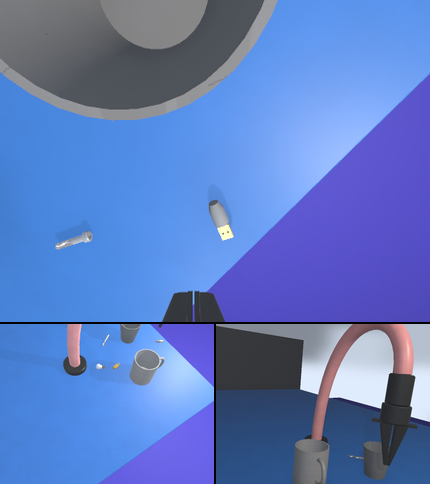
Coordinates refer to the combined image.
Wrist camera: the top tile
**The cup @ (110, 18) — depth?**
roughly 13.8 cm

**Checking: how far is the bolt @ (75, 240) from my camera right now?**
roughly 18.8 cm

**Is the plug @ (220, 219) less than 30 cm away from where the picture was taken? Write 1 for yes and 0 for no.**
1

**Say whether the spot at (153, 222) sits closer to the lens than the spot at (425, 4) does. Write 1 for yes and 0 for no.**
0

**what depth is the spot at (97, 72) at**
roughly 9.7 cm

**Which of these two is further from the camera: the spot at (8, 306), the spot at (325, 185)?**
the spot at (325, 185)

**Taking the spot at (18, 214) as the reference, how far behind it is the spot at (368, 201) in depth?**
roughly 99.9 cm

